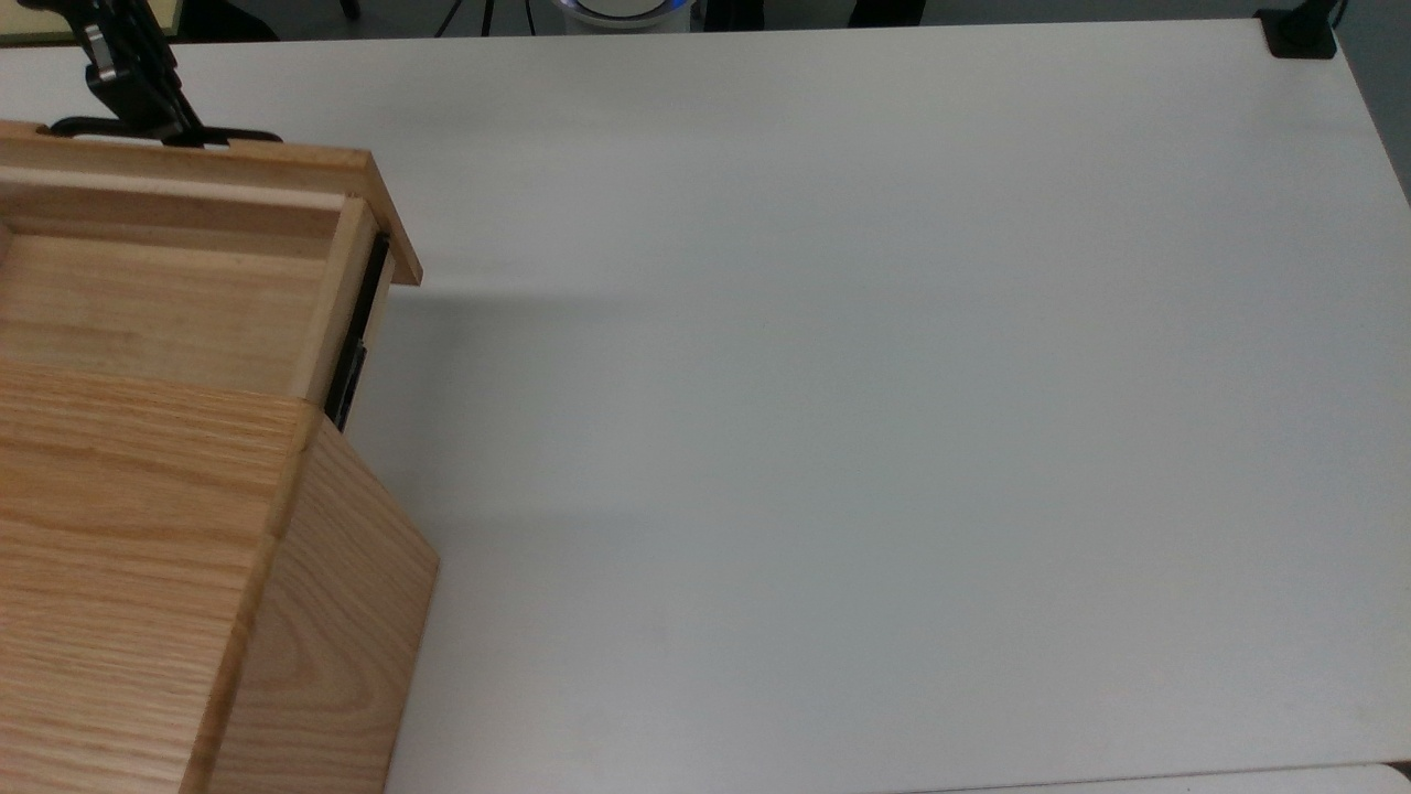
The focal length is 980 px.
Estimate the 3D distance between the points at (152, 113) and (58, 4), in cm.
7.9
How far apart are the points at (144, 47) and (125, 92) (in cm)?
4.2
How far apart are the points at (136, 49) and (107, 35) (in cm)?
2.9
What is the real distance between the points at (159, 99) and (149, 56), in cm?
3.0
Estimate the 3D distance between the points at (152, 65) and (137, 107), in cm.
3.4
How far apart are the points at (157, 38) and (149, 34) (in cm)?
0.5
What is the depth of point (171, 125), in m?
0.663
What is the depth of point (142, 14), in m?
0.637
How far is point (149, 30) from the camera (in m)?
0.645
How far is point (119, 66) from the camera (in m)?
0.591
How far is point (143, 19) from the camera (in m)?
0.638
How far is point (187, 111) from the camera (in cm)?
69.1
